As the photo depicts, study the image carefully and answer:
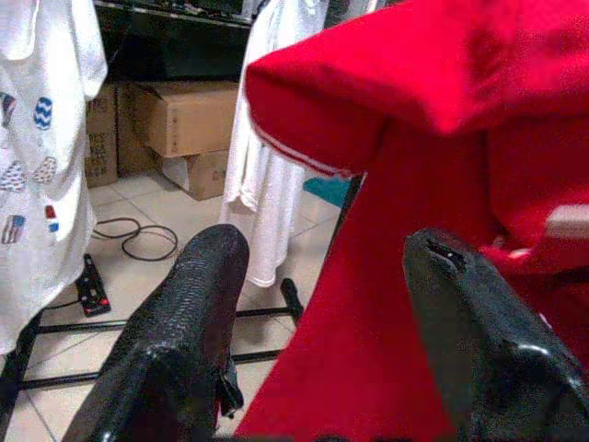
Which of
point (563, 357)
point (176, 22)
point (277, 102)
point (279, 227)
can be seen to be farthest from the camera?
point (176, 22)

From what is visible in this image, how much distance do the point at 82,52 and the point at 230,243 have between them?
0.698 metres

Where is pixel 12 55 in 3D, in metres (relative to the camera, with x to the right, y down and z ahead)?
(-0.395, -0.231, 0.516)

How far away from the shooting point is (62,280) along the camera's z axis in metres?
0.688

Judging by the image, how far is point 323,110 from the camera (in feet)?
0.683

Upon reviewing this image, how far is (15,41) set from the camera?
1.688ft

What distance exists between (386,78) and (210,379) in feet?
0.498

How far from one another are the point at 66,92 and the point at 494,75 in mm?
655

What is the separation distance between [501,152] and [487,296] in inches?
4.88

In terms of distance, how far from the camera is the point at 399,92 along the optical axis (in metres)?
0.168

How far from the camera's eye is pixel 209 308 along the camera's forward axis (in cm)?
6.7

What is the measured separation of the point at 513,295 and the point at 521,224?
4.67 inches

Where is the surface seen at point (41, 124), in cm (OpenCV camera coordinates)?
(-40.0, -15.3, 58.2)

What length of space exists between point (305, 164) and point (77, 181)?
587 mm

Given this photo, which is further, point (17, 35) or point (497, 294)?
point (17, 35)

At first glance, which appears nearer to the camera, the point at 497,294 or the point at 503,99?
the point at 497,294

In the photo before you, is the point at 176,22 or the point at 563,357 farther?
the point at 176,22

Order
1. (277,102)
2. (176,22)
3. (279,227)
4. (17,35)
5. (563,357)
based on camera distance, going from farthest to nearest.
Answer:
(176,22) > (279,227) > (17,35) > (277,102) > (563,357)

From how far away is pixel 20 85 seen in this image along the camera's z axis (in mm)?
540

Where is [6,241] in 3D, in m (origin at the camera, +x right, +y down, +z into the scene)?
(-0.429, 0.029, 0.550)

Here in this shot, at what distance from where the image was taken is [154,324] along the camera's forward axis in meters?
0.062

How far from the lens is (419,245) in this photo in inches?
3.50

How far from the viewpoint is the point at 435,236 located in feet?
0.292
